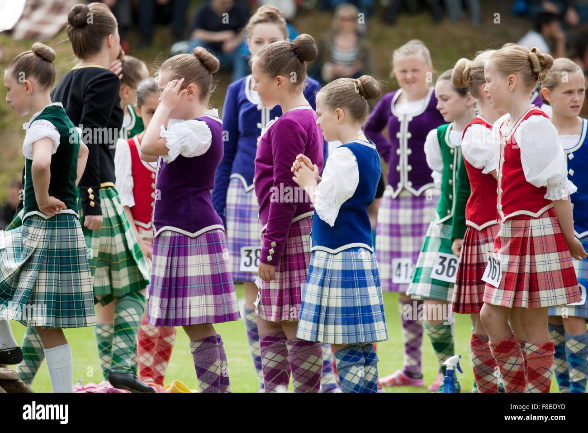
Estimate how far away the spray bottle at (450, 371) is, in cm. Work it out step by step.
Endpoints: (454, 355), (449, 392)
Actual span ~ 15.2 cm
Span in the image = sqrt((454 - 449)**2 + (392 - 355)**2) = 37 px
Focal length ~ 1480 px
Distance = focal length * actual span / span in the image = 1480 * 15.2 / 37 = 608.0 cm
